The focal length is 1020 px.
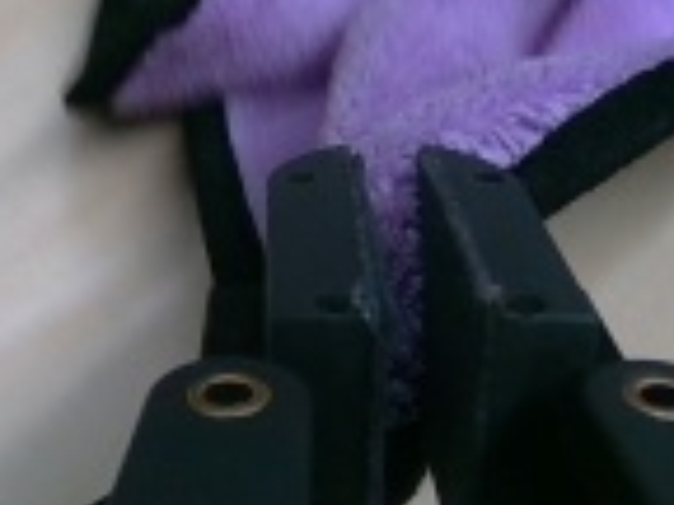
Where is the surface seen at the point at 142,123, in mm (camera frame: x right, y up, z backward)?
(-41, 27, -213)

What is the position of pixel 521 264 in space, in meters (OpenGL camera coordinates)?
(0.015, -0.001, -0.084)

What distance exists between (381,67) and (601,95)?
0.043 metres

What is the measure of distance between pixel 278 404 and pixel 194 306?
0.412ft

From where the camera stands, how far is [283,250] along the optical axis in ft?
0.294

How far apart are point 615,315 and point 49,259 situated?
0.114 m

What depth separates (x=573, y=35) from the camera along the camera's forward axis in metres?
0.169

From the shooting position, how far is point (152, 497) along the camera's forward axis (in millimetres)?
62

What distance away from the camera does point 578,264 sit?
21.6cm

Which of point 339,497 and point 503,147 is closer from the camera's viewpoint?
point 339,497

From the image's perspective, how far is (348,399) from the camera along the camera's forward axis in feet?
0.266

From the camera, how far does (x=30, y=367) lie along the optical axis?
0.182m

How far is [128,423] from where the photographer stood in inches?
7.10

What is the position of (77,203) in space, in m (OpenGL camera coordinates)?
(-0.052, 0.010, -0.200)

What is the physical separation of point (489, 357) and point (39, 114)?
0.512 ft

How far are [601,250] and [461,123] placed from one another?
10.1cm

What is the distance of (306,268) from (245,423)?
0.020 m

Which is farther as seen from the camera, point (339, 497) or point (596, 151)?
point (596, 151)

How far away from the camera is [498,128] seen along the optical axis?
12.5 cm

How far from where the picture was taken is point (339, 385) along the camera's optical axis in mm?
81
